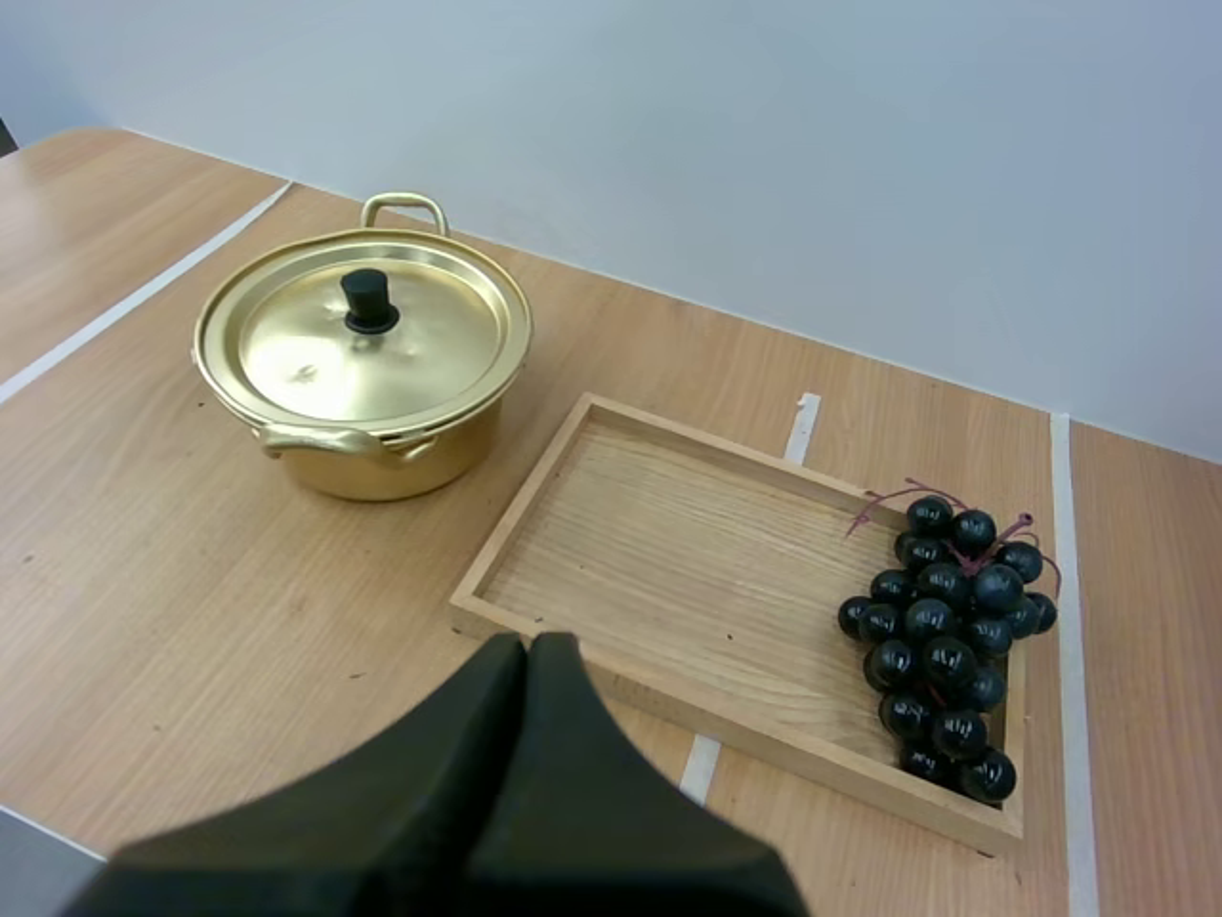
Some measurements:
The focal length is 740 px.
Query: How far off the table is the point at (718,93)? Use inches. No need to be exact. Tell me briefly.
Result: Measured up from the table, the point at (718,93) is at 6 in.
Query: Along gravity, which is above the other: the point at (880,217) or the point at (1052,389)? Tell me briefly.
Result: The one that's higher is the point at (880,217).
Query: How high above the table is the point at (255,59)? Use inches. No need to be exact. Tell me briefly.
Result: The point at (255,59) is 4 in above the table.
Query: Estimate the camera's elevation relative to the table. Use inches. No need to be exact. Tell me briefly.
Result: The camera is 13 in above the table.
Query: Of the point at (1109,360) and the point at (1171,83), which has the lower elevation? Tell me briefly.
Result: Of the point at (1109,360) and the point at (1171,83), the point at (1109,360) is lower.
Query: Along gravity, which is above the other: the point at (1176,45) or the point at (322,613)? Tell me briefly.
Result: Of the point at (1176,45) and the point at (322,613), the point at (1176,45) is higher.
